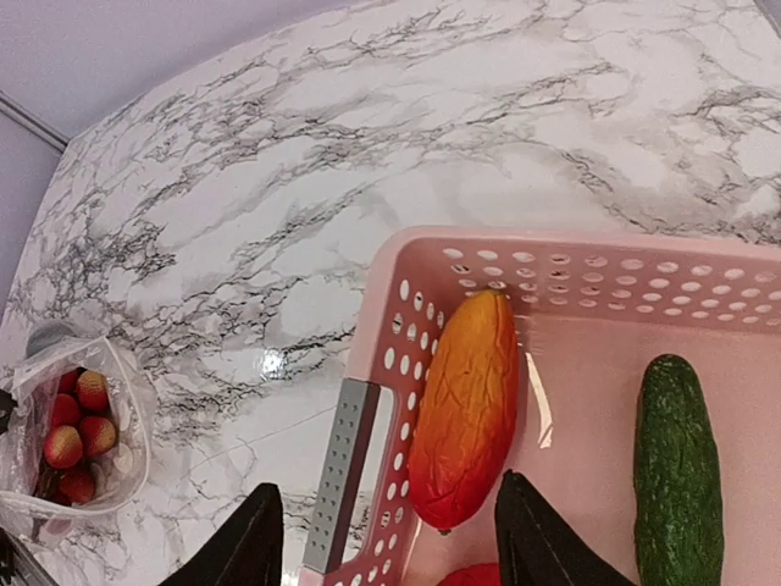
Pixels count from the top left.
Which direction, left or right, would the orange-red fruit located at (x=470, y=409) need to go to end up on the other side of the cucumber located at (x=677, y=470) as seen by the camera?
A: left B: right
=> B: right
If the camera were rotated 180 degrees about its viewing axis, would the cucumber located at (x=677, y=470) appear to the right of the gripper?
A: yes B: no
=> B: no
